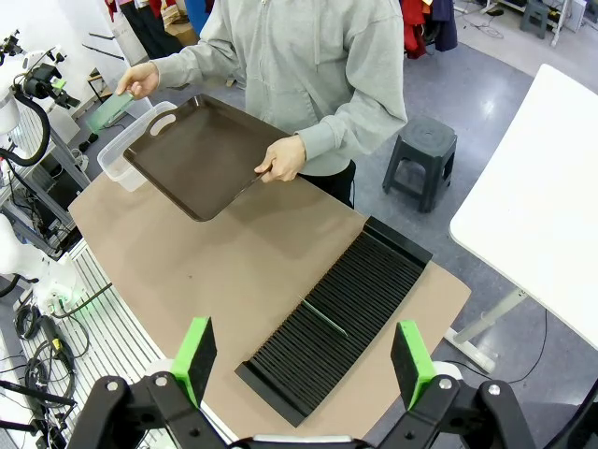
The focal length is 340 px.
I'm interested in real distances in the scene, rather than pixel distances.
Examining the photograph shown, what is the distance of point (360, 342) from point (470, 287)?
1162 mm

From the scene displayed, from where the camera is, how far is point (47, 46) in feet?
6.927

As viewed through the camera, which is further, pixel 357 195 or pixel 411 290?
pixel 357 195

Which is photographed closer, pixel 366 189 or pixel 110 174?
pixel 110 174

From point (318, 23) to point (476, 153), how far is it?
177.8 centimetres

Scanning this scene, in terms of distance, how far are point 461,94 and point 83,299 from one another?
2.744m

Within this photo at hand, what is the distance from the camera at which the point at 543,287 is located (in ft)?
2.223

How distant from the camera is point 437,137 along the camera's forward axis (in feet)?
5.108

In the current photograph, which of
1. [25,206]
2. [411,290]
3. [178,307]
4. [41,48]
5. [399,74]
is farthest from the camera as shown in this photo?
[41,48]

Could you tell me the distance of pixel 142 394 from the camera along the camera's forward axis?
9.1 centimetres

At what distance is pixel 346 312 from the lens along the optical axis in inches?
28.04

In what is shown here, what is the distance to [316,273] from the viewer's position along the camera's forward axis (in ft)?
2.578

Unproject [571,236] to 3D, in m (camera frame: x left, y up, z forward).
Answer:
(-0.774, -0.003, 0.721)

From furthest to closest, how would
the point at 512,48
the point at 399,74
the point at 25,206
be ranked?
the point at 512,48 → the point at 25,206 → the point at 399,74

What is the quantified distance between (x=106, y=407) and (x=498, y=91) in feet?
9.920

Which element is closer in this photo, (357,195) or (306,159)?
(306,159)

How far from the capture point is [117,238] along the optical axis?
36.48 inches

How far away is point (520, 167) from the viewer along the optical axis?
847mm

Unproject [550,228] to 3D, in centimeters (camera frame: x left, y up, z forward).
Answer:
(-70.3, 1.8, 74.3)

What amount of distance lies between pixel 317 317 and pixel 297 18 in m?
0.645

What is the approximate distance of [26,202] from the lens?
6.096 feet

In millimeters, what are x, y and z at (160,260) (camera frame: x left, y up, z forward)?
(383, -70, 868)

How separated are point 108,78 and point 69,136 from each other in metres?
0.920
